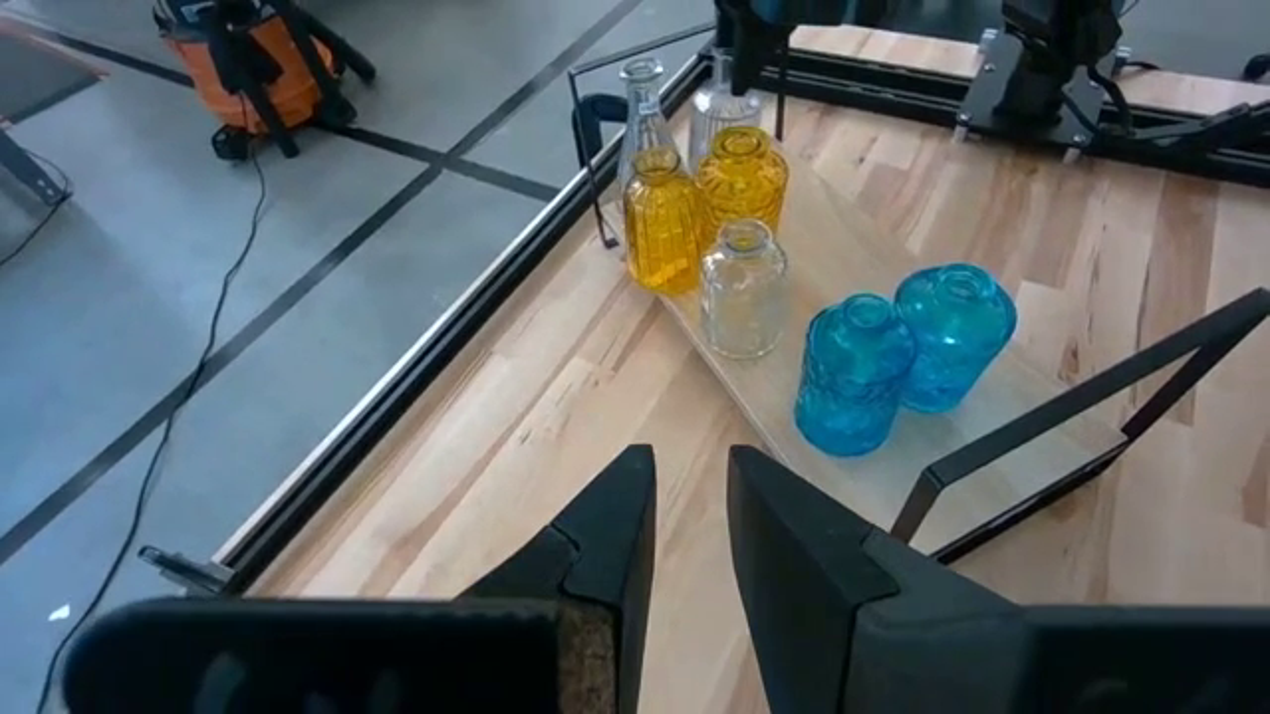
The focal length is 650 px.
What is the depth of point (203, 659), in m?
0.035
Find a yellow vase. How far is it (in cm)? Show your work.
Position in the image: (663, 201)
Edges: (662, 147), (674, 291)
Apparent span = sqrt((674 - 662)**2 + (291 - 147)**2) = 144 px
Actual span ~ 11.3 cm
Distance = focal length * actual span / apparent span = 650 * 11.3 / 144 = 51.0 cm
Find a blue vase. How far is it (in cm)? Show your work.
Position in the image: (862, 350)
Edges: (804, 366), (902, 383)
Apparent span = sqrt((902 - 804)**2 + (383 - 366)**2) = 99 px
Actual span ~ 5.5 cm
Distance = focal length * actual span / apparent span = 650 * 5.5 / 99 = 36.1 cm
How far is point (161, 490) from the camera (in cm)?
152.7
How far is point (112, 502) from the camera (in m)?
1.523
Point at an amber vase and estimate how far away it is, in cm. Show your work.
Position in the image: (743, 175)
Edges: (700, 169), (786, 184)
Apparent span = sqrt((786 - 700)**2 + (184 - 169)**2) = 87 px
Actual span ~ 6.5 cm
Distance = focal length * actual span / apparent span = 650 * 6.5 / 87 = 48.6 cm
